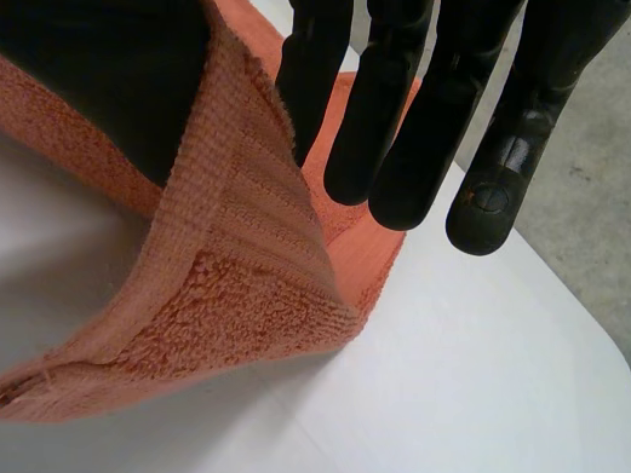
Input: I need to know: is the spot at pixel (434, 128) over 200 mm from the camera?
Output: No
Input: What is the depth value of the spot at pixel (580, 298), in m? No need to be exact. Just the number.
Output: 0.64
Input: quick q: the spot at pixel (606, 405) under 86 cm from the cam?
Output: Yes
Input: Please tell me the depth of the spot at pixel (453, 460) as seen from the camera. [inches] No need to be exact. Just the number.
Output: 9
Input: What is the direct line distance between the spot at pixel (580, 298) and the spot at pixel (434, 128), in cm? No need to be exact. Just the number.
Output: 63
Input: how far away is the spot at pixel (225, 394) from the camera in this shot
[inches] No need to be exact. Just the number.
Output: 7
